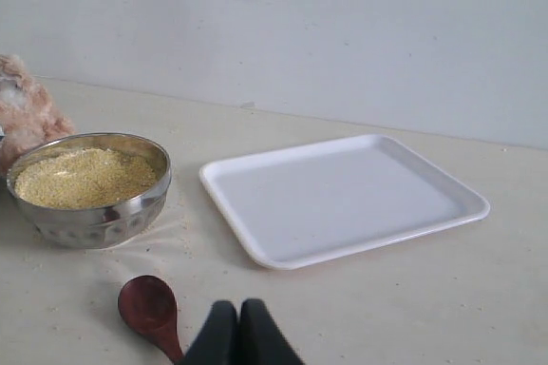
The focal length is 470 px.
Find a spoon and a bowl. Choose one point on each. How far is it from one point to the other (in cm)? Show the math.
Spoon: pixel (145, 299), depth: about 36.0 cm
Bowl: pixel (103, 227), depth: about 37.4 cm
Gap across the image: about 6.6 cm
Depth gap = 37.4 - 36.0 = 1.4 cm
Total distance = sqrt(gap across the image^2 + depth gap^2) = sqrt(6.6^2 + 1.4^2) = 6.7 cm
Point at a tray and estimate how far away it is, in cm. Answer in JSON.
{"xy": [306, 204], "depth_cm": 48.5}
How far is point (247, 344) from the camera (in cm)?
9.5
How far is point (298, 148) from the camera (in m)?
0.57
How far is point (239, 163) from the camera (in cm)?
54.5
